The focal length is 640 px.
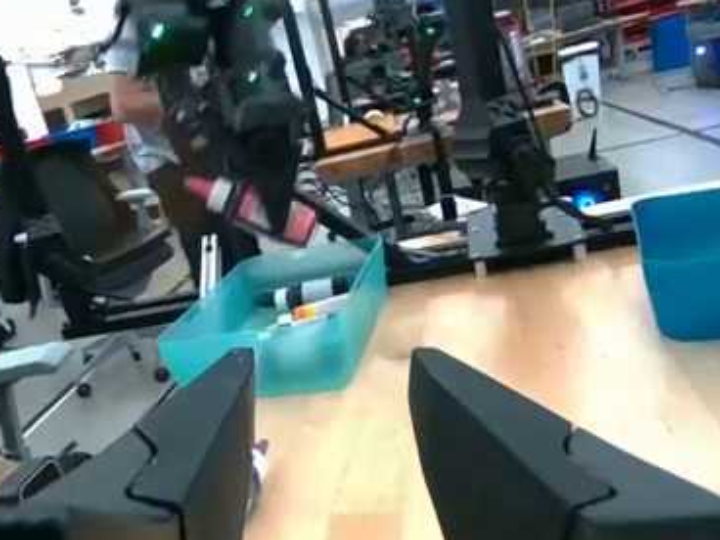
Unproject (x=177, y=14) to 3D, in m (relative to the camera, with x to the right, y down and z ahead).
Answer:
(-0.155, -0.216, 0.520)

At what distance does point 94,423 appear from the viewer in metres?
2.53

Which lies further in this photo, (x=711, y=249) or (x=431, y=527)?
(x=711, y=249)

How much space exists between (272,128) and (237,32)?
9.1cm

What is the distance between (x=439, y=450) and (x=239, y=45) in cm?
51.1

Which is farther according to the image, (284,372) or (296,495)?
(284,372)

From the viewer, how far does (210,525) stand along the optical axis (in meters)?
0.07

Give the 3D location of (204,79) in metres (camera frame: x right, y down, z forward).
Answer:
(-0.138, -0.167, 0.544)

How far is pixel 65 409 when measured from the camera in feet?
8.93

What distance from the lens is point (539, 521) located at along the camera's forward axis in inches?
2.69

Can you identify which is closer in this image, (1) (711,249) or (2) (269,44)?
(2) (269,44)

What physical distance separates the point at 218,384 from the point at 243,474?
0.01 meters

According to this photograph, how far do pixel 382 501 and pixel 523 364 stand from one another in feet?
0.62

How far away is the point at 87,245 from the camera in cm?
280.3

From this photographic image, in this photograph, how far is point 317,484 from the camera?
0.43m

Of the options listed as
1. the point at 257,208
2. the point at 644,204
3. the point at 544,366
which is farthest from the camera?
the point at 644,204

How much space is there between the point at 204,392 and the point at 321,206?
69.4 cm

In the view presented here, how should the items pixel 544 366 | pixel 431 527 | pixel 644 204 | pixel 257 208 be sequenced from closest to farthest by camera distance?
1. pixel 431 527
2. pixel 544 366
3. pixel 257 208
4. pixel 644 204

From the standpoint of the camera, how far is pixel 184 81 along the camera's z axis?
1.811 ft

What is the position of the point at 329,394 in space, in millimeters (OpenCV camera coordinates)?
(-28, 108, 555)

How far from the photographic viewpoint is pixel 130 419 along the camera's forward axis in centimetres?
249.6

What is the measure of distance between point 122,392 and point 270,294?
226.6 cm

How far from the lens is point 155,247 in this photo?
2.95 metres
